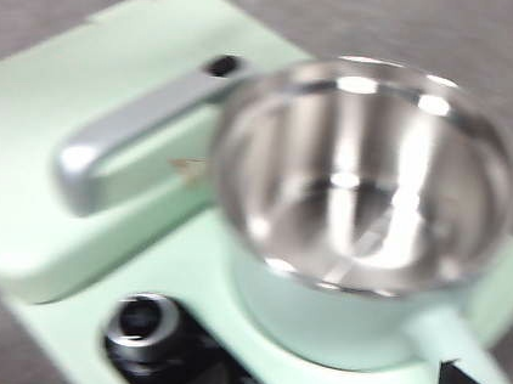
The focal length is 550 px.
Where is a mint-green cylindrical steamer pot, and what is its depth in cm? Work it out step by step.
Location: (372, 188)
Edge pixels: (368, 58), (368, 370)
Span in the image = 370 − 58 = 312 px
Physical span ≈ 17.1 cm
Depth = focal length × physical span / span in the image = 550 × 17.1 / 312 = 30.1 cm
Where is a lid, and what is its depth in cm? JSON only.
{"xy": [7, 113], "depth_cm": 34.3}
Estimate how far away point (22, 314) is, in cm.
30.5
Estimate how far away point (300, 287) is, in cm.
23.9
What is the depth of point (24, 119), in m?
0.342
